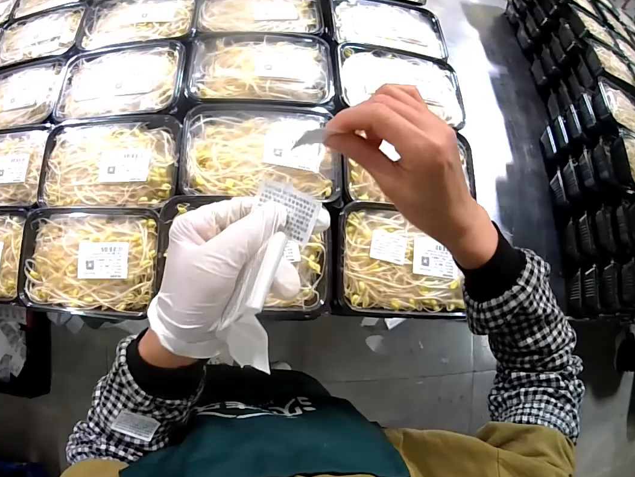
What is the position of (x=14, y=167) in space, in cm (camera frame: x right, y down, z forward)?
(-38.9, -11.2, 36.9)

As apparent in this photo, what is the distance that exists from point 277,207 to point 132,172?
25.5 centimetres

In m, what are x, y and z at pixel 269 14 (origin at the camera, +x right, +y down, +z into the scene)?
(-0.050, -0.328, 0.470)

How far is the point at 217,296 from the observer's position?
0.207m

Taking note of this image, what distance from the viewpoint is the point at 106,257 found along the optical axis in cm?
35.5

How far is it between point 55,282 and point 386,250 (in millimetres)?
377

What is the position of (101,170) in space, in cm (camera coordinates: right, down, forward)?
(-24.6, -8.7, 37.9)

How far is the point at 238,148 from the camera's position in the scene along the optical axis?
41.2cm

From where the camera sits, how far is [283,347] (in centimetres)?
148.0

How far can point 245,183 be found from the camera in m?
0.409

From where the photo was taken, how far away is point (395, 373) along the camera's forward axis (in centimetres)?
151.5

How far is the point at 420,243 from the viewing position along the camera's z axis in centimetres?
41.4

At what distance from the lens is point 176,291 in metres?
0.212

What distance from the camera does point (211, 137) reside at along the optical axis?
412 millimetres
